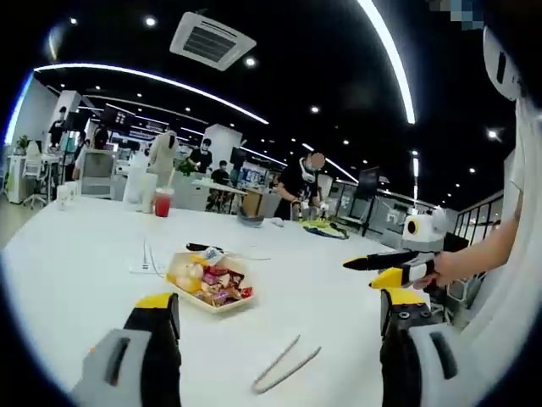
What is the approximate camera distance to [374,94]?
209.1cm

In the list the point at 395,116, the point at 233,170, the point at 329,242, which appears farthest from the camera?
the point at 233,170

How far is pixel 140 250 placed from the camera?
36.8 centimetres

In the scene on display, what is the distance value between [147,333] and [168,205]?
776 mm

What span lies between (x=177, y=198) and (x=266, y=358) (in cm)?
142.3

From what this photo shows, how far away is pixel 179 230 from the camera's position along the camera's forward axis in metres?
0.611

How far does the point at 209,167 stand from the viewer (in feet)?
13.647

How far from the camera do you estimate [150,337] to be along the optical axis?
0.147 feet

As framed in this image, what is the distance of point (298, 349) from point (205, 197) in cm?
279.3

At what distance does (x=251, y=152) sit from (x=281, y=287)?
19.520 feet

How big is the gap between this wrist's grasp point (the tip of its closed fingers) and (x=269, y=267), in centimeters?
44.2

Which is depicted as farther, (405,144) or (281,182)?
(405,144)

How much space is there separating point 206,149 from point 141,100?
9.806 ft

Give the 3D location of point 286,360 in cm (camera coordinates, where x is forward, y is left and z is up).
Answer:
(20.7, -1.6, -23.6)

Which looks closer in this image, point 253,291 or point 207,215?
point 253,291

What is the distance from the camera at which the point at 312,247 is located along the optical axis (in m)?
0.901

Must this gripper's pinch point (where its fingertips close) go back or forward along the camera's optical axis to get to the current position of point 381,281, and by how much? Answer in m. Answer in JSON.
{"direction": "forward", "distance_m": 0.064}

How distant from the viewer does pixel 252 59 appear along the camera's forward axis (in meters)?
1.812

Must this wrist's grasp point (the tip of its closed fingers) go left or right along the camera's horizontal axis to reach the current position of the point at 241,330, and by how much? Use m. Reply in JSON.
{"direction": "left", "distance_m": 0.058}

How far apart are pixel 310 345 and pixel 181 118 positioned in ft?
20.855

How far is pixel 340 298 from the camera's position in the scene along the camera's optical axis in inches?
17.31

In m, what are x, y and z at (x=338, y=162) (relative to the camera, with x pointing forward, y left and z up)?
(5.602, -2.069, 1.595)

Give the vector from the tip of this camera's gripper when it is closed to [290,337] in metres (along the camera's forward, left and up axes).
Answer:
(0.140, -0.027, -0.181)

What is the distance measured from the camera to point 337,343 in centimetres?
25.9

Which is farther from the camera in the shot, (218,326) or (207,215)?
(207,215)

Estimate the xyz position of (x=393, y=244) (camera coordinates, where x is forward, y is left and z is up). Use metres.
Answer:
(4.309, -3.375, -0.997)

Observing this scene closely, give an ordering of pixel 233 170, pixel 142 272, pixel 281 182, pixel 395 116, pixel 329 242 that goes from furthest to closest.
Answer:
pixel 233 170 → pixel 395 116 → pixel 281 182 → pixel 329 242 → pixel 142 272
